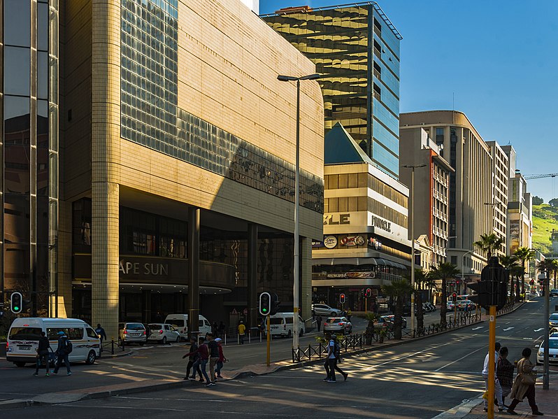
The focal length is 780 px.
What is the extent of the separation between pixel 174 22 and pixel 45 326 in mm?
31283

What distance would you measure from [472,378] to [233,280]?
46041mm

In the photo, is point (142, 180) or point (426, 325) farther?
point (426, 325)

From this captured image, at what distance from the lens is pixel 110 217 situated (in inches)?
2020

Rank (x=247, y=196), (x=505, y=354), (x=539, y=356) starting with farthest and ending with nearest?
(x=247, y=196)
(x=539, y=356)
(x=505, y=354)

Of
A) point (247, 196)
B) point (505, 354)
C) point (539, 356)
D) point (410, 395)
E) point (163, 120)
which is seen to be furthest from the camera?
point (247, 196)

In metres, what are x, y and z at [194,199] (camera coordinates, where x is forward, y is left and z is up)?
(61.88, 6.71, 0.77)

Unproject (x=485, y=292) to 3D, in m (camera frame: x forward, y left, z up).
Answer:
(17.33, -4.57, -1.84)

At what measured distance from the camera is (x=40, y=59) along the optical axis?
171 feet

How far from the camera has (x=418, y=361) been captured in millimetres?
40219

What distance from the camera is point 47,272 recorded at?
169 ft

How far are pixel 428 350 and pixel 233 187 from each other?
2616cm

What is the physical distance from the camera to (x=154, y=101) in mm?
56781

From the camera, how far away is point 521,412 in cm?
2075

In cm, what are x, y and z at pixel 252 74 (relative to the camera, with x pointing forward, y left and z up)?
(7200, 247, 1240)

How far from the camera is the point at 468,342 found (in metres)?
55.9

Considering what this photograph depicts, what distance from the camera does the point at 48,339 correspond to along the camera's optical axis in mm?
34938

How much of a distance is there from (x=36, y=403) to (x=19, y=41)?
34.7 metres

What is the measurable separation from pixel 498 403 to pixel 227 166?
48.3m

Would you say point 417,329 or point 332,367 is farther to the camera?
point 417,329

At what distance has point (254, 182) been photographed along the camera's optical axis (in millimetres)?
72625

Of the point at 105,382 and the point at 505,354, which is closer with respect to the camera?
the point at 505,354

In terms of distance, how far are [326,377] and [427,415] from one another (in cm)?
1151
